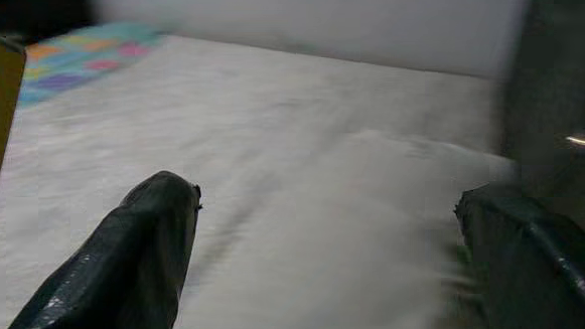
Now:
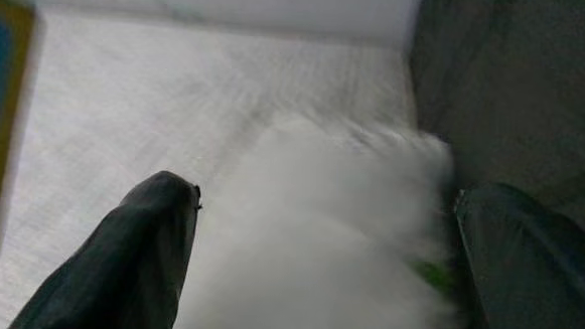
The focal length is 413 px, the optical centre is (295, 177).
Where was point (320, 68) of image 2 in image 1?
[411, 95]
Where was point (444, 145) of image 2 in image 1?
[509, 161]
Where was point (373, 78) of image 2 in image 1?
[462, 106]
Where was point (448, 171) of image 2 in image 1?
[507, 186]
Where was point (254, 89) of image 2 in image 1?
[345, 109]
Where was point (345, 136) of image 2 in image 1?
[410, 145]
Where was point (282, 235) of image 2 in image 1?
[334, 213]
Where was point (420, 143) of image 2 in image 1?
[482, 156]
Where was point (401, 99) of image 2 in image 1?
[487, 126]
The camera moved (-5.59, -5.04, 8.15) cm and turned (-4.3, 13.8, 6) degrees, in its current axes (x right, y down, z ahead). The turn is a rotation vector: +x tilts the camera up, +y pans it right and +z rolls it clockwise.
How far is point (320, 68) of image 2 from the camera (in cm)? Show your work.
Match in image 1: (411, 95)
Lens distortion: small
Corrected for the turn = (411, 95) rotated by (4.3, -13.8, -6) degrees = (299, 59)
Disparity in x = 299 - 320 = -21 px
Pixels from centre = 299 - 295 = 4 px
Depth = (focal length * move right - pixels from centre * move ahead) / disparity = (413 * (-5.59) - 4 * 8.15) / (-21) = (-2308.67 - 32.6) / (-21) = -2341.27 / (-21) = 111.5 cm
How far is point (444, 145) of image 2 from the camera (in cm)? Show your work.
Match in image 1: (509, 161)
Lens distortion: small
Corrected for the turn = (509, 161) rotated by (4.3, -13.8, -6) degrees = (392, 117)
Disparity in x = 392 - 444 = -52 px
Pixels from centre = 392 - 295 = 97 px
Depth = (focal length * move right - pixels from centre * move ahead) / disparity = (413 * (-5.59) - 97 * 8.15) / (-52) = (-2308.67 - 790.55) / (-52) = -3099.22 / (-52) = 59.6 cm
